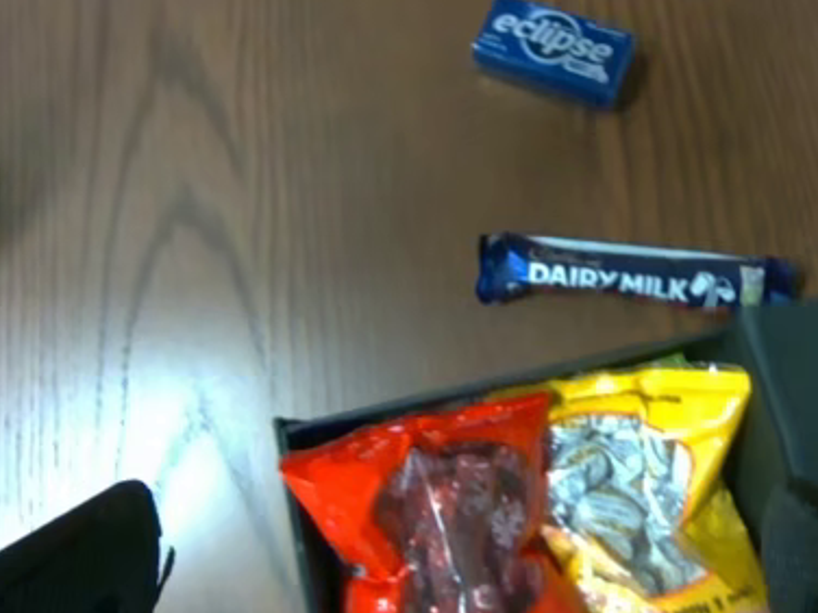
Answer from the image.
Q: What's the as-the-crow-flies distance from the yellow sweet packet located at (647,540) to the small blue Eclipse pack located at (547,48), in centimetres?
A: I'd say 23.8 cm.
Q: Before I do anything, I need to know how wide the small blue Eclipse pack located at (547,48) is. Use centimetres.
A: The small blue Eclipse pack located at (547,48): about 4.0 cm.
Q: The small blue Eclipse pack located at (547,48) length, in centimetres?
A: It comes to about 7.5 cm.
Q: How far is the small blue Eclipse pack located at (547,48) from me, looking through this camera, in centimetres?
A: About 36.2 cm from the camera.
